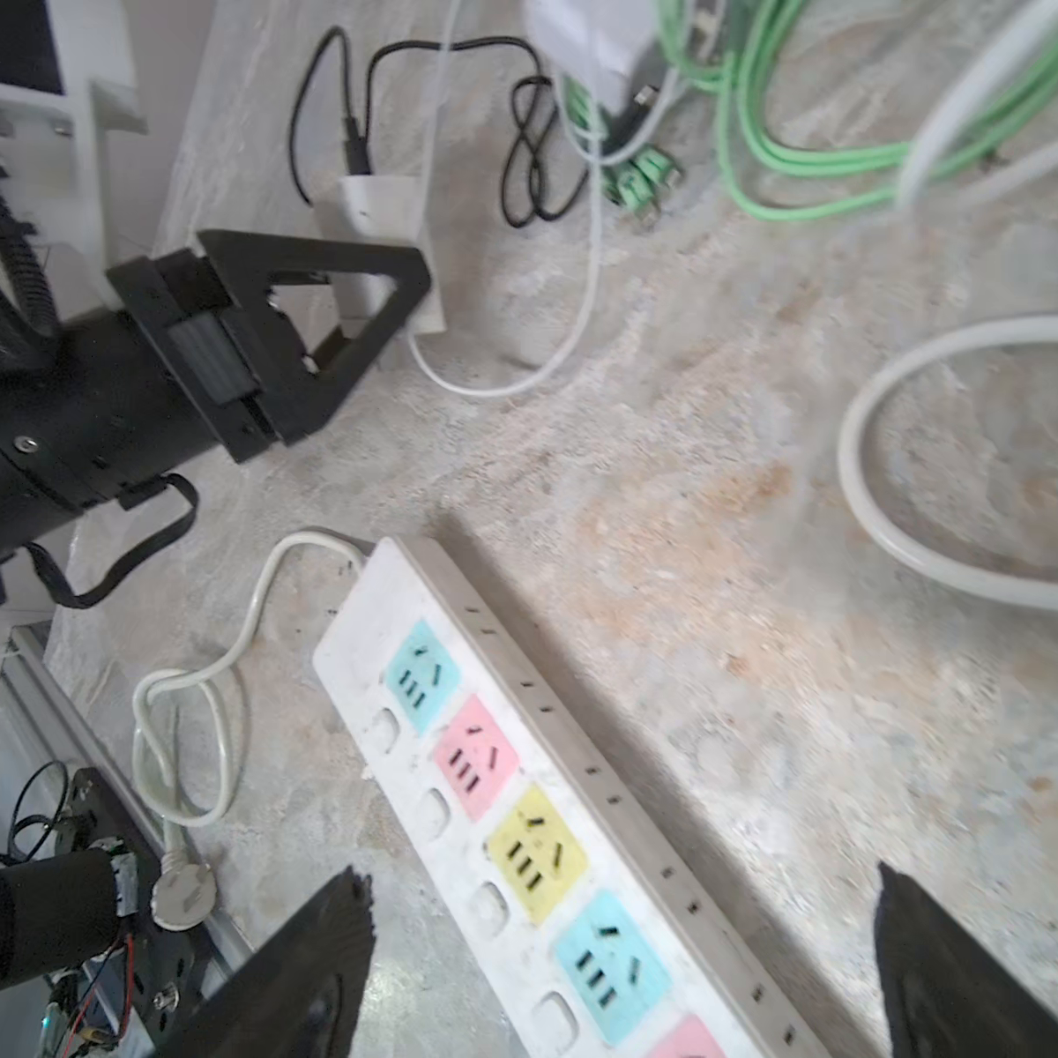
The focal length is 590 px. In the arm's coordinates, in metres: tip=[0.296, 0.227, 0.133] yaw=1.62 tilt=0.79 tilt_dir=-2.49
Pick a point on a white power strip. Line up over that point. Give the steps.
White power strip: at (621, 967)
Where the gripper would land: (792, 783)
Gap right in the image ≈ -0.051 m
Gap up in the image ≈ -0.054 m
Image right, in the arm's axes = (cos(yaw), sin(yaw)) = (cos(1.62), sin(1.62)) = (-0.049, 0.999)
Image up, in the arm's axes = (-sin(yaw), cos(yaw)) = (-0.999, -0.049)
Move = gap right · image right + gap up · image up = -0.051 · (-0.049, 0.999) + (-0.054) · (-0.999, -0.049) = (0.056, -0.048) m
Target = tip + move = (0.296, 0.227) + (0.056, -0.048) = (0.352, 0.179) m
Distance to move = √(0.056² + (-0.048)²) = 0.074 m
Lined up already (within 0.02 m)? 0.074 ≥ 0.02, so no
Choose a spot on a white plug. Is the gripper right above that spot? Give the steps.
White plug: at (368, 211)
Where the gripper would land: (792, 783)
Gap right in the image ≈ -0.140 m
Gap up in the image ≈ 0.205 m
Image right, in the arm's axes = (cos(yaw), sin(yaw)) = (cos(1.62), sin(1.62)) = (-0.049, 0.999)
Image up, in the arm's axes = (-sin(yaw), cos(yaw)) = (-0.999, -0.049)
Move = gap right · image right + gap up · image up = -0.140 · (-0.049, 0.999) + 0.205 · (-0.999, -0.049) = (-0.198, -0.150) m
Target = tip + move = (0.296, 0.227) + (-0.198, -0.150) = (0.098, 0.077) m
Distance to move = √((-0.198)² + (-0.150)²) = 0.248 m
Lined up (within 0.02 m)? 0.248 ≥ 0.02, so no
